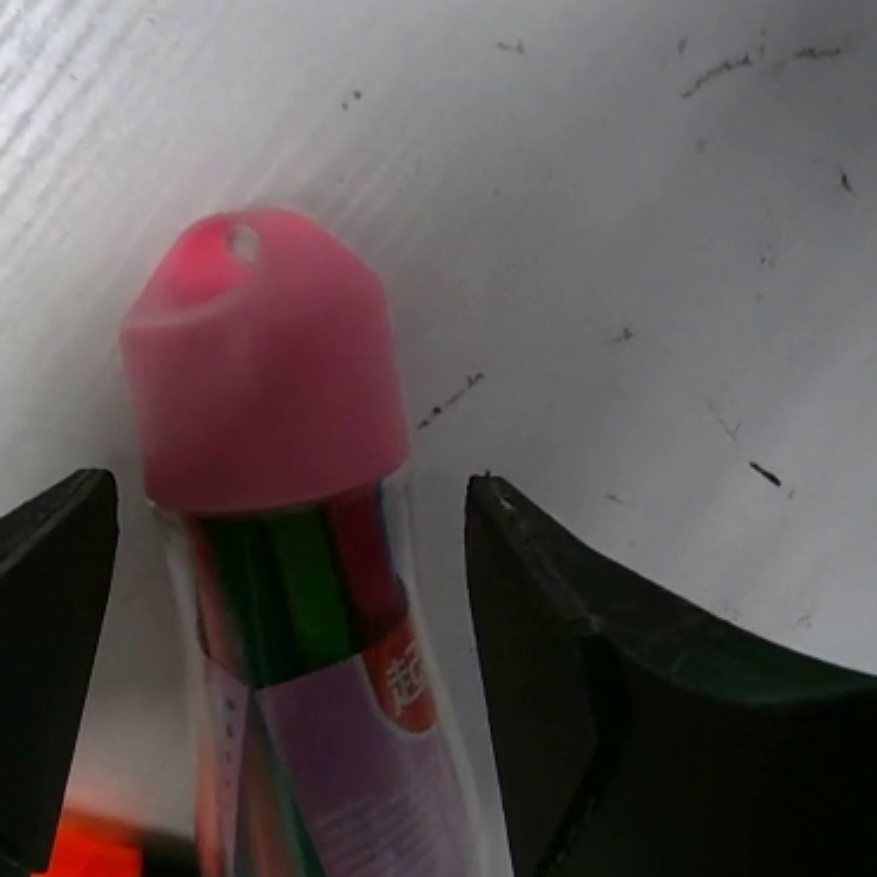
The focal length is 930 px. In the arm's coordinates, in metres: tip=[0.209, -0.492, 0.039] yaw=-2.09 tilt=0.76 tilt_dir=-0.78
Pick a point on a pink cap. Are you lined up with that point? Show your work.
Pink cap: pixel (255, 335)
Going straight down, the gripper lands at: (286, 494)
Gap right in the picture ≈ -0.008 m
Gap up in the picture ≈ 0.028 m
Picture right, in the arm's axes = (cos(yaw), sin(yaw)) = (cos(-2.09), sin(-2.09)) = (-0.496, -0.868)
Picture up, in the arm's axes = (-sin(yaw), cos(yaw)) = (0.868, -0.496)
Move = gap right · picture right + gap up · picture up = -0.008 · (-0.496, -0.868) + 0.028 · (0.868, -0.496) = (0.028, -0.007) m
Goal = tip + move = (0.209, -0.492) + (0.028, -0.007) = (0.237, -0.499) m
Distance to move = √(0.028² + (-0.007)²) = 0.029 m
Lined up (within 0.02 m)? 0.029 ≥ 0.02, so no
